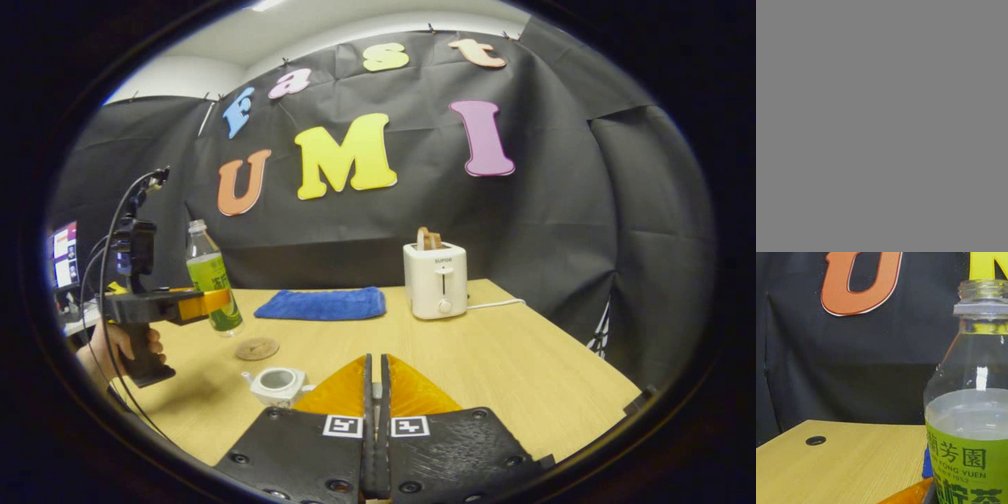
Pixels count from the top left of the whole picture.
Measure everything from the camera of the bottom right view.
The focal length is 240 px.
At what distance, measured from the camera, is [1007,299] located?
8.7cm

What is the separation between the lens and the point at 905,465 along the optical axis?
39.4 centimetres

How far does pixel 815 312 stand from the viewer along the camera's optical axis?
2.333ft

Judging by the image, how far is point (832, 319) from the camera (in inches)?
26.93

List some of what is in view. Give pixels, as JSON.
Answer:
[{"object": "water bottle", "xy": [986, 438]}]

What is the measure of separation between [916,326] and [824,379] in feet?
1.07

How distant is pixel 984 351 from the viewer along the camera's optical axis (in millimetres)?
91

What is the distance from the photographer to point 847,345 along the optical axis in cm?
66.4

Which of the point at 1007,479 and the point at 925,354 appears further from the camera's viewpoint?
the point at 925,354

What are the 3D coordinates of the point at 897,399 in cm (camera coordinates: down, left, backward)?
(6.4, -4.1, -62.3)

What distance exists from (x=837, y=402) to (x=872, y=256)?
494 mm

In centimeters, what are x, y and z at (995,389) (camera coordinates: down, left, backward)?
(0.5, -4.5, -8.5)

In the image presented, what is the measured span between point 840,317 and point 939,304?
0.29 m

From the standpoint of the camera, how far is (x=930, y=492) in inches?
4.74

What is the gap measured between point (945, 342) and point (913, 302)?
14.8 centimetres

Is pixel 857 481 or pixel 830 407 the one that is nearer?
pixel 857 481

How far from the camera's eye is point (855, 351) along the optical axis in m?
0.65

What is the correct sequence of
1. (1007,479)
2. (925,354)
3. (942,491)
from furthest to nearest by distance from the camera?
(925,354), (942,491), (1007,479)
